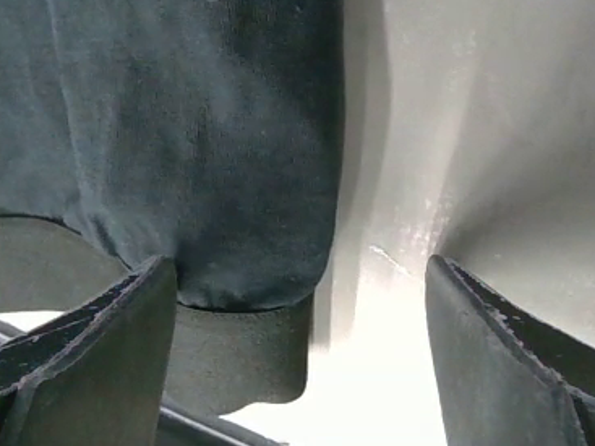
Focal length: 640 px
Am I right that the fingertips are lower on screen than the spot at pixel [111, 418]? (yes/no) No.
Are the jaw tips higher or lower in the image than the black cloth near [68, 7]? Lower.
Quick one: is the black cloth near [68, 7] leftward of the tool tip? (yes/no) Yes
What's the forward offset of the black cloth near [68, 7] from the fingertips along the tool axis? About 4.5cm.
